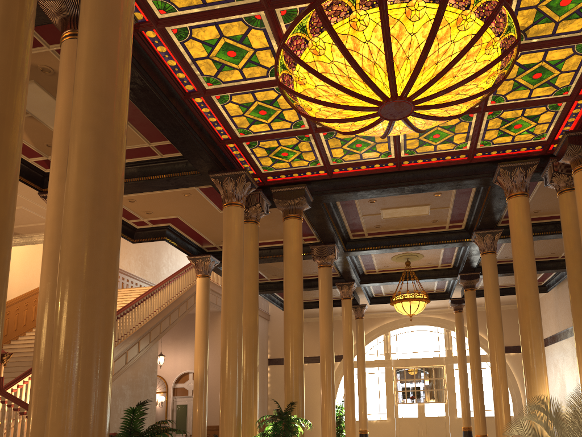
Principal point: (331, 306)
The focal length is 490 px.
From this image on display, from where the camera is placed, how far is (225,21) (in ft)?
17.7

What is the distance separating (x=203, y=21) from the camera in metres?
5.39

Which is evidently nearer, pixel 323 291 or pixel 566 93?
pixel 566 93

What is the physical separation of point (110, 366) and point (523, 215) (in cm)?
713

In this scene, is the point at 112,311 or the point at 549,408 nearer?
the point at 112,311

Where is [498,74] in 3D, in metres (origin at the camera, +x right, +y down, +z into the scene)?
(2.05, -2.87, 6.10)

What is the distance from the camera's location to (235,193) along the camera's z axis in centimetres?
825

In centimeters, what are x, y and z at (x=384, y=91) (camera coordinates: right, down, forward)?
(61, -253, 583)

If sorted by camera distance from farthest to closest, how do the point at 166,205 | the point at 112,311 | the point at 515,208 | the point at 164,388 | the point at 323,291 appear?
1. the point at 164,388
2. the point at 323,291
3. the point at 166,205
4. the point at 515,208
5. the point at 112,311

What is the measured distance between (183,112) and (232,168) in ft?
6.02

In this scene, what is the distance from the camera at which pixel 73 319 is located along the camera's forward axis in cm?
296

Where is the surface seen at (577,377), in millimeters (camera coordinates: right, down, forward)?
(8607, 2455, 17131)

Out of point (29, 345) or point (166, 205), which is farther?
point (29, 345)

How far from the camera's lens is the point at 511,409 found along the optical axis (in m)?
22.8

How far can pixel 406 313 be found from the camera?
47.1ft

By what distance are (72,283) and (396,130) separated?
16.6ft

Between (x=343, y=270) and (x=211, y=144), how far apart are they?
756 centimetres

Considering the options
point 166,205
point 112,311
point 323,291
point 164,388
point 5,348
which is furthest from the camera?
point 164,388

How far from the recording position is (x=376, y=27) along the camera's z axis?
5124 mm

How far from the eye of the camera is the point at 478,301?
22.6 m

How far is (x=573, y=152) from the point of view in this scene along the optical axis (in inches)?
294

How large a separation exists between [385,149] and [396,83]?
8.49 feet

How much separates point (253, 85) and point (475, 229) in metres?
6.91
